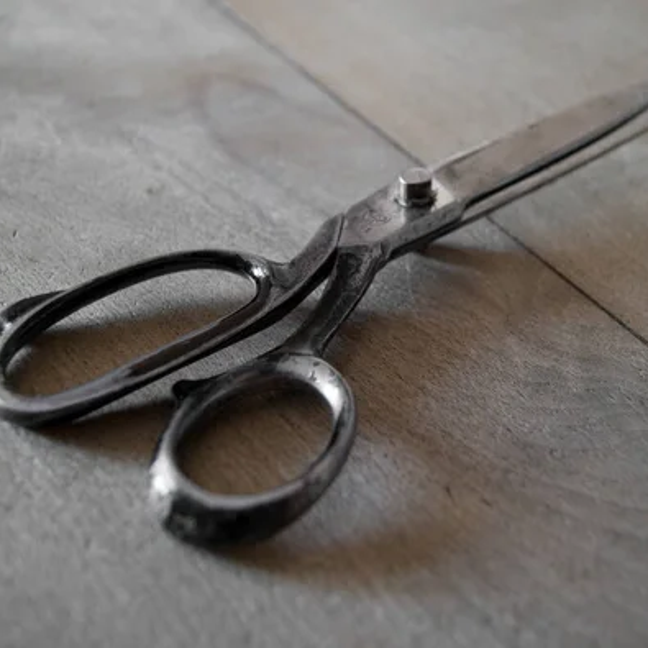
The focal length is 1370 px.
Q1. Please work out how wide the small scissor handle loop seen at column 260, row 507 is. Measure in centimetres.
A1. 3.9 cm

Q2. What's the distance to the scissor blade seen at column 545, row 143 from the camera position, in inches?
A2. 15.4 in

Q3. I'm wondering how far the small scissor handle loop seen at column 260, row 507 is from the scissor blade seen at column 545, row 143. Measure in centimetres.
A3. 14.7 cm

